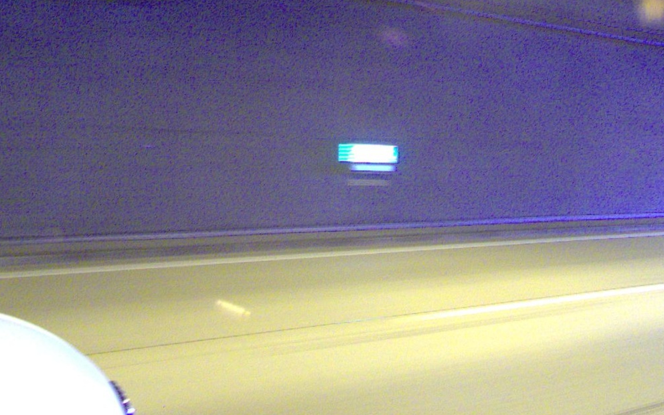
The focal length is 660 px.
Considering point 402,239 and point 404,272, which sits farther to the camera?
point 402,239

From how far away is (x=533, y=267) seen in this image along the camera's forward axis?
882cm

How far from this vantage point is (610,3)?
14141 millimetres

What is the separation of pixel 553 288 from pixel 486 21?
7.69 m

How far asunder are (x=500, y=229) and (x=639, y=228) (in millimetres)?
3410

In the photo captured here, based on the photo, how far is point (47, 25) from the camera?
9.29m

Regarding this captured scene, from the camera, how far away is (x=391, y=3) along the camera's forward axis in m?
12.3

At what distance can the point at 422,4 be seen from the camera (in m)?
12.5

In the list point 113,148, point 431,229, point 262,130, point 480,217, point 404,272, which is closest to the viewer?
point 404,272

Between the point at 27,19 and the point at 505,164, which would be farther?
the point at 505,164

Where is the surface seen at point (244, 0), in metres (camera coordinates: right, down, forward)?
(-1.46, -3.33, 10.78)

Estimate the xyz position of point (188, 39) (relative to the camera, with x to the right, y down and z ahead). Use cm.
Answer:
(-228, -256, 1031)

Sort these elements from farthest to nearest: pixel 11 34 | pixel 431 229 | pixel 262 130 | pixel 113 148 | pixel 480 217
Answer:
pixel 480 217 → pixel 431 229 → pixel 262 130 → pixel 113 148 → pixel 11 34

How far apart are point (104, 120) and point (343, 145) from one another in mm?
4194

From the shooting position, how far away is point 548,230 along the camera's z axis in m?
12.9

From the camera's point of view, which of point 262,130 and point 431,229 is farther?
point 431,229

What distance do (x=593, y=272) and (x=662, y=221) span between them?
298 inches

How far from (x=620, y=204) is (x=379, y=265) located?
9551 millimetres

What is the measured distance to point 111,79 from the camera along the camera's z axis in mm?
9759

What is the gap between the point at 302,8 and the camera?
11431 mm

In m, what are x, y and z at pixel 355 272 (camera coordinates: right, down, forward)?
(0.29, 0.75, 8.19)

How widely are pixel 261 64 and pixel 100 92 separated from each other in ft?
8.80

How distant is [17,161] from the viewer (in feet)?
30.3
